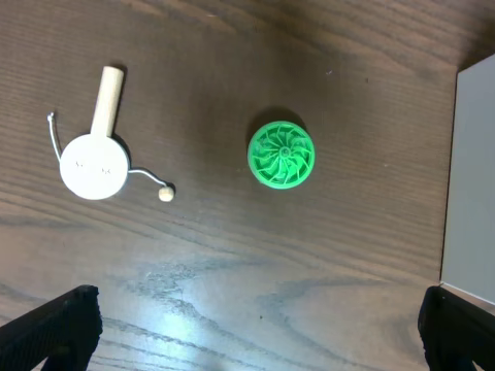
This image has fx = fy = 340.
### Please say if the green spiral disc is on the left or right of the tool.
right

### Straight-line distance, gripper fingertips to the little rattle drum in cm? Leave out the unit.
20.8

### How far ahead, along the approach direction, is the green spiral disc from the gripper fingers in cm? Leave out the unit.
16.8

